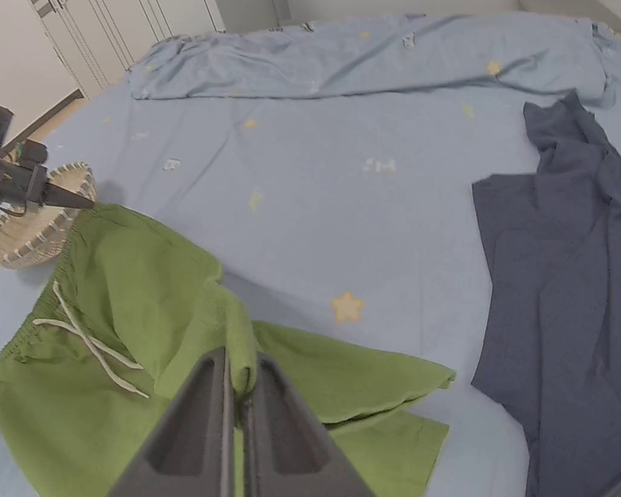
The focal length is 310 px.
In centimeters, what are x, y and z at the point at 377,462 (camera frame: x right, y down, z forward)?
(6.4, 18.0, 24.8)

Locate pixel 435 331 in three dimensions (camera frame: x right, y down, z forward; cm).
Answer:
(13.0, 8.6, 32.7)

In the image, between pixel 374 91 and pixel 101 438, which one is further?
pixel 374 91

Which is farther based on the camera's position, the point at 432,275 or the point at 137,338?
the point at 432,275

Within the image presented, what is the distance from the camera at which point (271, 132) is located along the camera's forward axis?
1.933 ft

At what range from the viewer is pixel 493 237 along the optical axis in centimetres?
37.3

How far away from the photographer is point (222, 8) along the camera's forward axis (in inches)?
41.33

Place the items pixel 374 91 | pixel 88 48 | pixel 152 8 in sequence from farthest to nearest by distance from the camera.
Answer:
pixel 88 48 → pixel 152 8 → pixel 374 91

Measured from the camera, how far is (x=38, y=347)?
31.4 centimetres

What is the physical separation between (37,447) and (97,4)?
1.970m

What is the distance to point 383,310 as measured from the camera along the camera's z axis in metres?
0.350

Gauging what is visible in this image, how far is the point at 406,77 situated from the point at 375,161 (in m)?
0.248

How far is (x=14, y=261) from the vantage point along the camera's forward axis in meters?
0.378

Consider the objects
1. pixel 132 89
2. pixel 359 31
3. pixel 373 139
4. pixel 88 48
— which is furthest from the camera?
pixel 88 48

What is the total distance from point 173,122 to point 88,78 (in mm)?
1751

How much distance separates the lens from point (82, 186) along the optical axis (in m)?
0.458

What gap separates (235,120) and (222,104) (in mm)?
115

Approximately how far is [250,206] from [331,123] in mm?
243

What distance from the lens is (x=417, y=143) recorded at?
0.500 meters

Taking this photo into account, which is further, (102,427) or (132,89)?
(132,89)

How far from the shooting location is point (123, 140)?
0.701 meters

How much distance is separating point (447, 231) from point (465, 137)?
0.670 feet

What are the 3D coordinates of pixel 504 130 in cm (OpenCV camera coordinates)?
(34.0, -18.3, 48.6)
